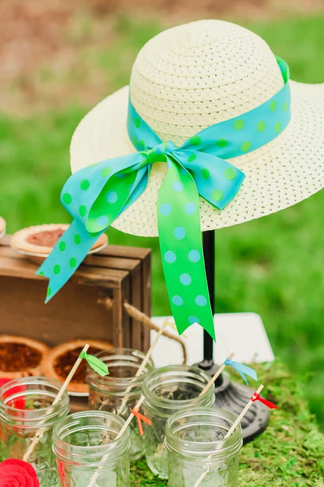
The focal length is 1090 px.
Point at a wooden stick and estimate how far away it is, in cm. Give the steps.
Location: (54, 402)
Endpoints: (25, 461), (87, 343)
Span in the image = sqrt((87 - 25)^2 + (461 - 343)^2) = 133 px
Physical span: about 13.7 cm
Distance from the camera = focal length * physical span / span in the image = 1090 * 13.7 / 133 = 112.3 cm
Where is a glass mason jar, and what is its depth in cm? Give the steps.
Location: (168, 402)
Endpoints: (147, 464), (186, 365)
Span in the image = sqrt((186 - 147)^2 + (464 - 365)^2) = 106 px
Physical span: about 11.3 cm
Distance from the camera = focal length * physical span / span in the image = 1090 * 11.3 / 106 = 116.2 cm
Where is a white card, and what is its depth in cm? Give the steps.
Location: (226, 338)
Endpoints: (151, 341), (266, 337)
Span in the image = sqrt((266 - 151)^2 + (341 - 337)^2) = 115 px
Physical span: about 15.7 cm
Distance from the camera = focal length * physical span / span in the image = 1090 * 15.7 / 115 = 148.8 cm
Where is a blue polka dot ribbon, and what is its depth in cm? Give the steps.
Location: (173, 198)
Endpoints: (46, 299), (288, 95)
Span in the image = sqrt((288 - 46)^2 + (299 - 95)^2) = 317 px
Physical span: about 32.8 cm
Distance from the camera = focal length * physical span / span in the image = 1090 * 32.8 / 317 = 112.8 cm
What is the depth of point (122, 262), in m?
1.269
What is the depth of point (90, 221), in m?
1.156
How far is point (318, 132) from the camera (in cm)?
118.4
